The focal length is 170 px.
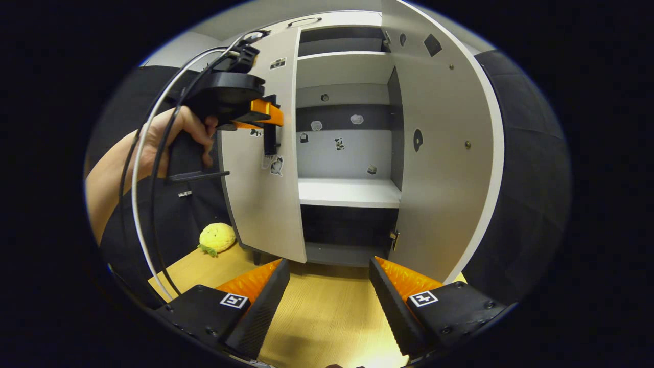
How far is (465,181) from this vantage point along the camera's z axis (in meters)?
0.104

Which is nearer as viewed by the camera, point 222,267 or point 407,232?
point 407,232

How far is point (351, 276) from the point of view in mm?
460

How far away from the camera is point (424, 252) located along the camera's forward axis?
0.175m

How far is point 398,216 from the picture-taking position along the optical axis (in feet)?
1.094

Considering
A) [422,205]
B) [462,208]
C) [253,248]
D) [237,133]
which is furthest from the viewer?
[253,248]

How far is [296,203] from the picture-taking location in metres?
0.305

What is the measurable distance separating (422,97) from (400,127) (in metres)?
0.218

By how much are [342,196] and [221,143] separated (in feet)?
1.106

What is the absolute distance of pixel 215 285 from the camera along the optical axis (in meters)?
0.359

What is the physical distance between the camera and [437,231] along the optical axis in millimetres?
152

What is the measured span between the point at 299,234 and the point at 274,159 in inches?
7.21

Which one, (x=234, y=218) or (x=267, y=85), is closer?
(x=267, y=85)

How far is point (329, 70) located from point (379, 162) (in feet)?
1.318

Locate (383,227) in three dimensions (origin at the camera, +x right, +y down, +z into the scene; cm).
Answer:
(20.8, 16.7, 56.9)

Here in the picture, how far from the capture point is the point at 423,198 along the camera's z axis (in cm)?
20.6

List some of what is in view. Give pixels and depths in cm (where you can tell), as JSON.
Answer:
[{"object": "wooden floor", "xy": [327, 317]}, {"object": "yellow plush toy", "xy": [217, 239], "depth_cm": 49.8}]

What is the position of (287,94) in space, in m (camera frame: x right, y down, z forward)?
(-0.072, -0.186, 0.238)
